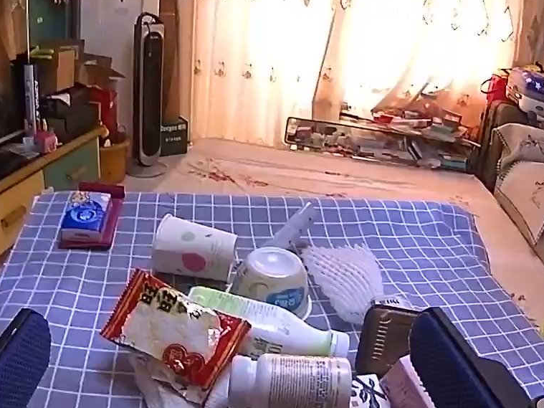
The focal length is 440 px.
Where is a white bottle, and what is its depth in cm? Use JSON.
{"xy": [269, 386], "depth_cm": 27.6}
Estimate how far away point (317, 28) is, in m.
2.762
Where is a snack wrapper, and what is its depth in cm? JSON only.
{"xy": [189, 340], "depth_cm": 33.4}
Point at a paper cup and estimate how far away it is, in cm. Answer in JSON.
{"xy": [185, 247], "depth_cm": 46.9}
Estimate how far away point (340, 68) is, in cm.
284.1
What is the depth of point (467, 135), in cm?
257.9
